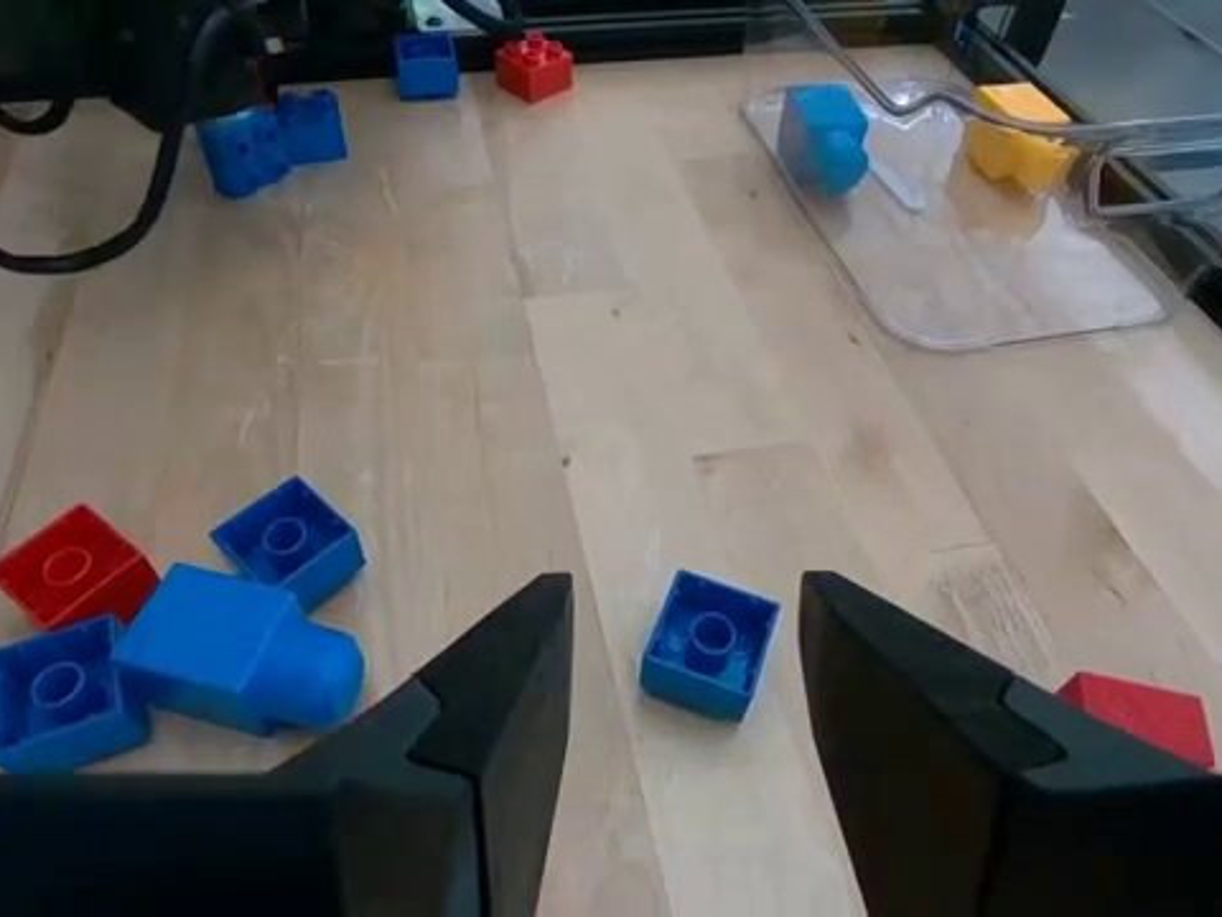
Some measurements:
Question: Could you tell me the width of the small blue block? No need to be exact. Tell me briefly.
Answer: Looks like 3 cm.

